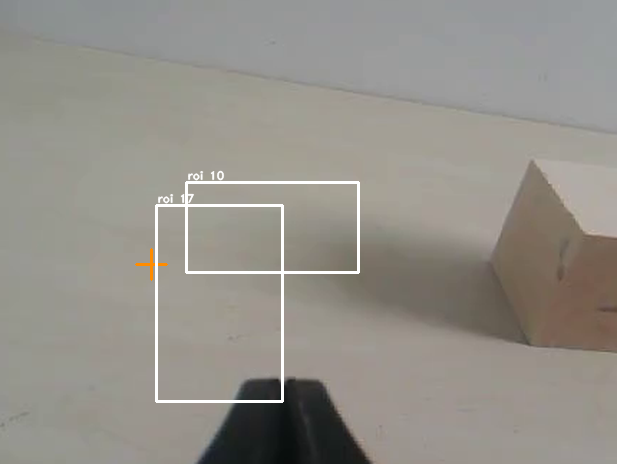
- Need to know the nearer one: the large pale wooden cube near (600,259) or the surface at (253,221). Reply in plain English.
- The nearer one is the large pale wooden cube near (600,259).
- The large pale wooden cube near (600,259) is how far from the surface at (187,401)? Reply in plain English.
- roughly 225 mm
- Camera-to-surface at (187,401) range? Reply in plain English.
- Roughly 332 mm from the viewpoint.
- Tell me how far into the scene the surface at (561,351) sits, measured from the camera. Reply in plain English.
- Looks like 410 mm.
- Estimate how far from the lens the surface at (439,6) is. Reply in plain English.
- Its depth is about 613 mm.
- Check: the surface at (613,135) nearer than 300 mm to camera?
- no
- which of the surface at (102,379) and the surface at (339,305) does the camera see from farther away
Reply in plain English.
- I think the surface at (339,305).
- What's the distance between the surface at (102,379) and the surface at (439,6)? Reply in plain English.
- Roughly 437 mm.
